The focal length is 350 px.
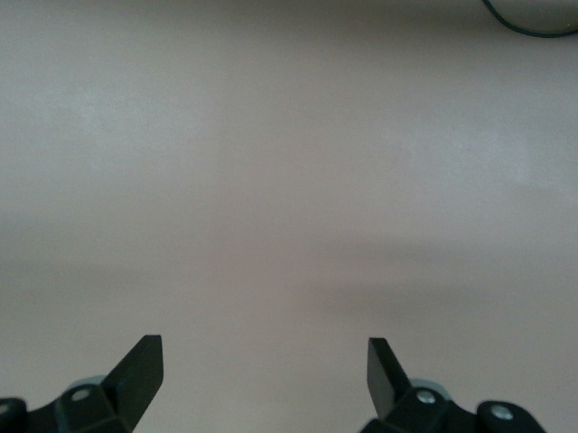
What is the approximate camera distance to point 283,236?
0.545 meters

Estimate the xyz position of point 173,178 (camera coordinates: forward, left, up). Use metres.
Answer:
(0.522, 0.176, 0.060)

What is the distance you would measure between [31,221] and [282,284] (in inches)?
15.32

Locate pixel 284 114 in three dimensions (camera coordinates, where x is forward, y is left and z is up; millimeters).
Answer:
(519, 11, 154)

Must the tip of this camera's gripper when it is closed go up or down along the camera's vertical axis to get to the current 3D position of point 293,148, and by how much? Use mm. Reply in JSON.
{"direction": "up", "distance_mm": 165}

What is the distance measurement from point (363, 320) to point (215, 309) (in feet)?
0.787

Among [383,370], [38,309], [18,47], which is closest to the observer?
[383,370]

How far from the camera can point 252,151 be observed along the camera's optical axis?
0.524 meters

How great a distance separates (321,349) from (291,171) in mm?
293

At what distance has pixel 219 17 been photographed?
49.4 centimetres

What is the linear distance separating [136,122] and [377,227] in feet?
1.295

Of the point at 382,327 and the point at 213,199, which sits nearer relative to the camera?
the point at 213,199

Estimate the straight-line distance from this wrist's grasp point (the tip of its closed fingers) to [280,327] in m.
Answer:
0.416

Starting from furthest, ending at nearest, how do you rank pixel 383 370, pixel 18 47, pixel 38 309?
pixel 38 309 > pixel 18 47 > pixel 383 370

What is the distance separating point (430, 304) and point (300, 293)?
0.216 metres

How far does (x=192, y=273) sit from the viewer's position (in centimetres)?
54.4

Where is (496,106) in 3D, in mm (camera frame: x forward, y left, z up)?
(536, -317, 172)

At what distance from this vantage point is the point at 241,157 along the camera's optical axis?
52.4cm

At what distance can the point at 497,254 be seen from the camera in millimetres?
568

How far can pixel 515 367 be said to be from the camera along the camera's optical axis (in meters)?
0.596

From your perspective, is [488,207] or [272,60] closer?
[272,60]

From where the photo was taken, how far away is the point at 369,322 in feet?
1.874

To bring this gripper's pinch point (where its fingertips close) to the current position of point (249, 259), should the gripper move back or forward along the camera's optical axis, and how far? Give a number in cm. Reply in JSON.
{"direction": "forward", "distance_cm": 38.2}

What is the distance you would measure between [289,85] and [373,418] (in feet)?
1.838

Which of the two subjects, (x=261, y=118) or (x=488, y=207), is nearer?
(x=261, y=118)

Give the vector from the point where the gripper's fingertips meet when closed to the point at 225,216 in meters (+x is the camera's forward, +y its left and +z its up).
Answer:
(0.371, 0.090, 0.063)

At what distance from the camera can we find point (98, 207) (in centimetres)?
52.1
